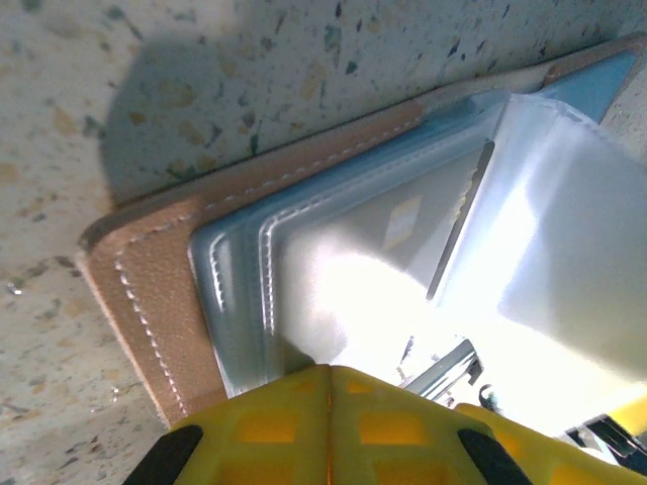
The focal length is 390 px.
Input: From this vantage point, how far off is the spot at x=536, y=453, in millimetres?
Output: 76
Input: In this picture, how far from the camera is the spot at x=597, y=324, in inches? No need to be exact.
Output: 5
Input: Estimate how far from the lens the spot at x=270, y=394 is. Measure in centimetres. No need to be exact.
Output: 7
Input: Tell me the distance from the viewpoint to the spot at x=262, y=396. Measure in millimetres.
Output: 74
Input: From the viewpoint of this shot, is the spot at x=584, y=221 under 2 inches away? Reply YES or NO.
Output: NO
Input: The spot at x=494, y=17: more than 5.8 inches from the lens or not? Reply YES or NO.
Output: NO
